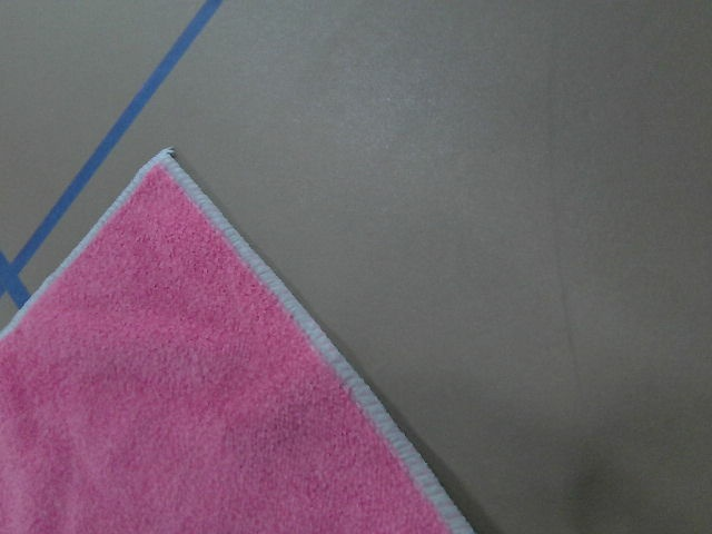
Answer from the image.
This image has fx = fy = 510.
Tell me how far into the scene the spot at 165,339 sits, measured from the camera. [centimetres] 21.9
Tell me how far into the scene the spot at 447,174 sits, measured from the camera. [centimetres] 19.6
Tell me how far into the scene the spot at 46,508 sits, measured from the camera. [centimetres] 22.4
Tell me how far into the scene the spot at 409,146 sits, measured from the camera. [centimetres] 20.4
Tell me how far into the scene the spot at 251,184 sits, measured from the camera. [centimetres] 23.0
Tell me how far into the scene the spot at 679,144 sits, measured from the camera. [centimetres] 16.8
